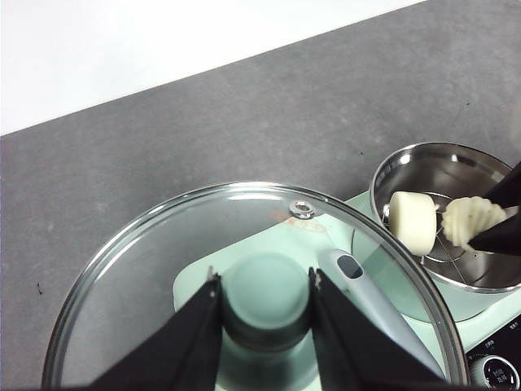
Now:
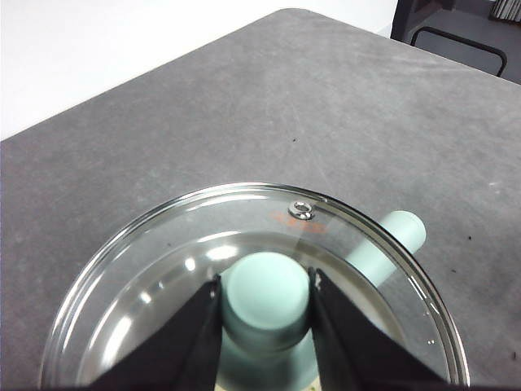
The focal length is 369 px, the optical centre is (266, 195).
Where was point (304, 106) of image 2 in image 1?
[481, 78]
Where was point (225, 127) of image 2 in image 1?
[412, 81]
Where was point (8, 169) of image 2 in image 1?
[255, 79]
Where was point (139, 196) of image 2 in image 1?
[343, 118]
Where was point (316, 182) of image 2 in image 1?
[480, 140]
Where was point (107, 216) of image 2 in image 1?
[321, 126]
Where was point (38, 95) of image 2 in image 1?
[281, 29]
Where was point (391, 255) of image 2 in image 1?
moved
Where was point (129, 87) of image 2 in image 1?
[338, 34]
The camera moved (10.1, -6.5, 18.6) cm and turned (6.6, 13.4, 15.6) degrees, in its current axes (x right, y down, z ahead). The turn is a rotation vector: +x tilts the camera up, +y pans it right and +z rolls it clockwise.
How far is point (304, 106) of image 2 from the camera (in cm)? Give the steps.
In image 1: (481, 78)
Lens distortion: small
Corrected for the turn = (481, 78) rotated by (-6.6, -13.4, -15.6) degrees = (345, 95)
Shift in x = 345 - 304 = 41 px
Pixels from centre = 345 - 266 = 79 px
Depth = (focal length · move right - pixels from centre · move ahead) / shift = (369 · 10.1 - 79 · 18.6) / 41 = (3726.9 - 1469.4) / 41 = 2257.5 / 41 = 55.1 cm
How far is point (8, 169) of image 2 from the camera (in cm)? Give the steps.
In image 1: (255, 79)
Lens distortion: small
Corrected for the turn = (255, 79) rotated by (-6.6, -13.4, -15.6) degrees = (143, 139)
Shift in x = 143 - 8 = 135 px
Pixels from centre = 143 - 266 = -123 px
Depth = (focal length · move right - pixels from centre · move ahead) / shift = (369 · 10.1 - (-123) · 18.6) / 135 = (3726.9 - (-2287.8)) / 135 = 6014.7 / 135 = 44.6 cm
